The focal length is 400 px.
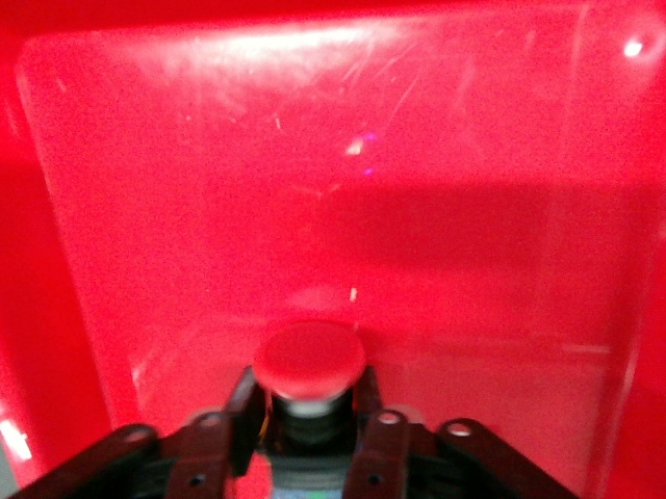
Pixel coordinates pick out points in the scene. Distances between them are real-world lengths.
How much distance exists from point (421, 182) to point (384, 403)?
92 millimetres

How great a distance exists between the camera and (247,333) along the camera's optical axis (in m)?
0.163

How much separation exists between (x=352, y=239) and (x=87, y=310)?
116 mm

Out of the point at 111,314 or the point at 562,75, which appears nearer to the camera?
the point at 562,75

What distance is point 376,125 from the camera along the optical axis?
0.131 metres

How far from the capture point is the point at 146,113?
13.8 cm

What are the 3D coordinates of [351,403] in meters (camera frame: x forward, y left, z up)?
(0.138, -0.005, -0.051)

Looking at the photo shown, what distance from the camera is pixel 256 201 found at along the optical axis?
144 mm

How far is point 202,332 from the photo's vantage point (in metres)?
0.165

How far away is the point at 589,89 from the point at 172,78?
13.1 cm

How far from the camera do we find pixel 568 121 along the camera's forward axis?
124 mm

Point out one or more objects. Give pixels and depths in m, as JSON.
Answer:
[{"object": "red button", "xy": [309, 359], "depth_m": 0.134}]

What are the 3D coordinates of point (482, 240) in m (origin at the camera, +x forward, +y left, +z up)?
(0.139, -0.051, 0.005)

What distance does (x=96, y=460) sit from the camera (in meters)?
0.099

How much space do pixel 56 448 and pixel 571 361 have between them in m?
0.212

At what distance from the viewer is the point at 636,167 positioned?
126 millimetres

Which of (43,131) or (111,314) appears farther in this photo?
(111,314)

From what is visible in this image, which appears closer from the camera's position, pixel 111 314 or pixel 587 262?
pixel 587 262
